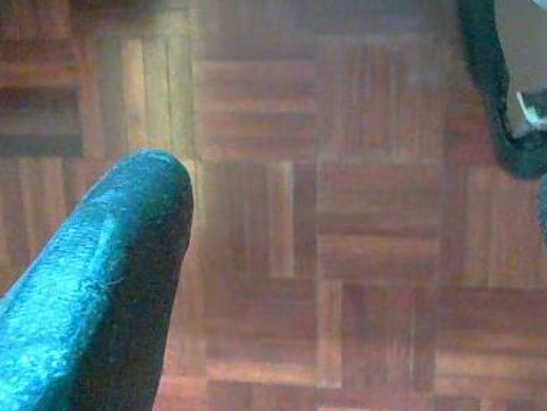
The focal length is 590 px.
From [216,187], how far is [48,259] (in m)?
0.609

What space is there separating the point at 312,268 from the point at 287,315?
0.068m

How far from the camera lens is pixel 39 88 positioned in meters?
0.682

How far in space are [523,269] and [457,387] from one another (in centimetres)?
16.3

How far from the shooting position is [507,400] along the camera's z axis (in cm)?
67.9

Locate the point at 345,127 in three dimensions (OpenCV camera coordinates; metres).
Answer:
(0.078, -0.086, 0.630)

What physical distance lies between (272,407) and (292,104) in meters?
0.374

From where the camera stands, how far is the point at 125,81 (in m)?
0.663

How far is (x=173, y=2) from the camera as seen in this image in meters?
0.628

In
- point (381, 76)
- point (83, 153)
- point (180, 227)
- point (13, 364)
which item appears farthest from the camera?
point (83, 153)

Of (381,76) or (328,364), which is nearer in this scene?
(381,76)

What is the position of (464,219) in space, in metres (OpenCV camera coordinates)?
(0.210, 0.015, 0.632)

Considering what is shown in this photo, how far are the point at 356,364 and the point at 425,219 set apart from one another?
0.196 m

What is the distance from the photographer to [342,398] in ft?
2.355

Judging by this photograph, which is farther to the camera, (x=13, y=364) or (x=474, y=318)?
(x=474, y=318)

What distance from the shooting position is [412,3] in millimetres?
579

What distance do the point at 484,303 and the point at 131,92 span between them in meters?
0.467

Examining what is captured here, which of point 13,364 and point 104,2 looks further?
point 104,2

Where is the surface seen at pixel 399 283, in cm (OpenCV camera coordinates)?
(14.4, 8.9, 66.4)

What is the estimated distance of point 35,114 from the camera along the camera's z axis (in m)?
0.691

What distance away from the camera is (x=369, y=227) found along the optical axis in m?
0.654

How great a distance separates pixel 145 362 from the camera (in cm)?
7.9

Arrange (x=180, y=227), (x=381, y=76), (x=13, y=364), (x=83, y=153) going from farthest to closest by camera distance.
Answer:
(x=83, y=153)
(x=381, y=76)
(x=180, y=227)
(x=13, y=364)
